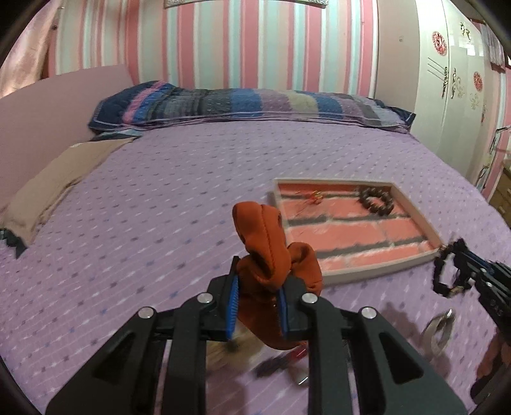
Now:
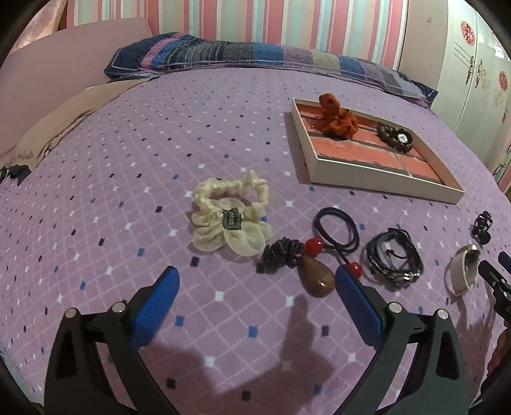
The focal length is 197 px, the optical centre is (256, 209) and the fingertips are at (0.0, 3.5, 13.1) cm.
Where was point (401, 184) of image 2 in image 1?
[381, 269]
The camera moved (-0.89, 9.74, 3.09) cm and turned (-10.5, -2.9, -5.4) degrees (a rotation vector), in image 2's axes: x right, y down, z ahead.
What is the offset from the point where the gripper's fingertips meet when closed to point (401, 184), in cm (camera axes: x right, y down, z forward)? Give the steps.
Match in image 1: (381, 269)
Lens distortion: too large to triangulate
Estimated depth ≈ 21.3 cm
Right of the camera ≈ 19.8 cm
Down from the camera ≈ -3.5 cm
Offset = (right, down, depth) − fingertips = (19.8, -3.5, 21.3) − (0.0, 3.5, 13.1) = (19.8, -7.0, 8.2) cm
Would the fingertips close on that exact spot? no
